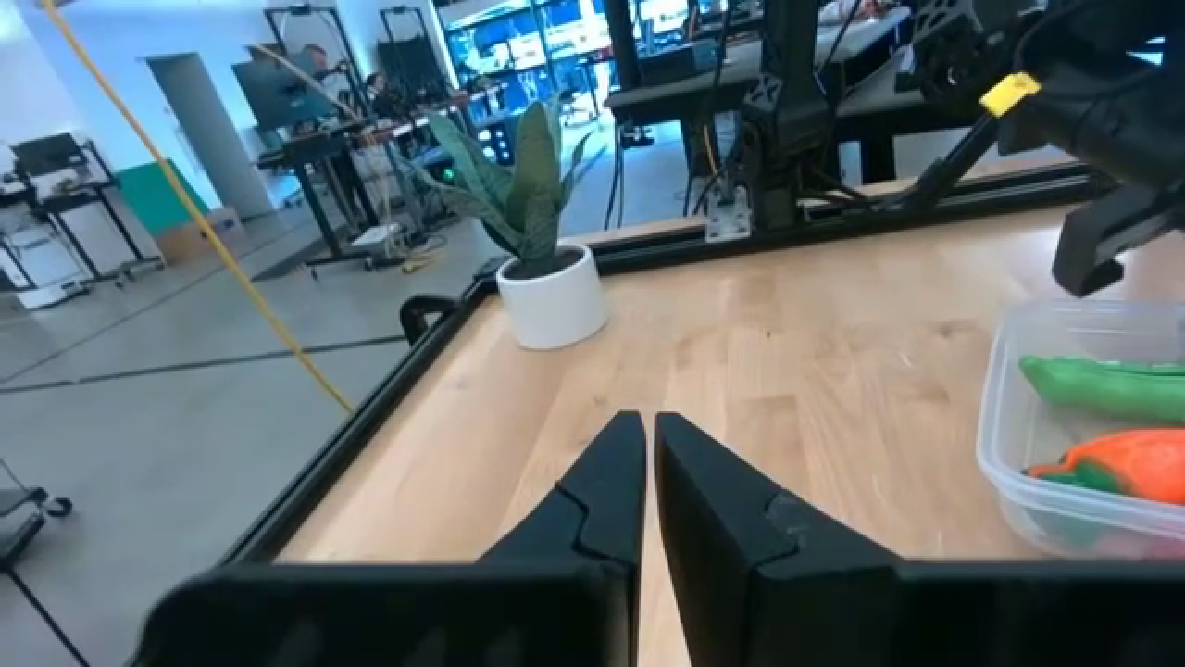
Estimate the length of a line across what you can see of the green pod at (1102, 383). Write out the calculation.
Physical span ≈ 2.8 cm
Edges: (1101, 413), (1104, 361)
Span in pixels = sqrt((1104 - 1101)^2 + (413 - 361)^2) = 52 px
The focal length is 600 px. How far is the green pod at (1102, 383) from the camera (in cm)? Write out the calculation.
Depth = focal length * physical span / span in pixels = 600 * 2.8 / 52 = 32.3 cm
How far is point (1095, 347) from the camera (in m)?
0.357
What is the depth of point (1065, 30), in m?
0.334
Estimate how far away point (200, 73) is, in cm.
492.6
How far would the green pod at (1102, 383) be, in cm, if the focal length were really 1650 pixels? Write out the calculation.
Depth = focal length * physical span / span in pixels = 1650 * 2.8 / 52 = 88.8 cm
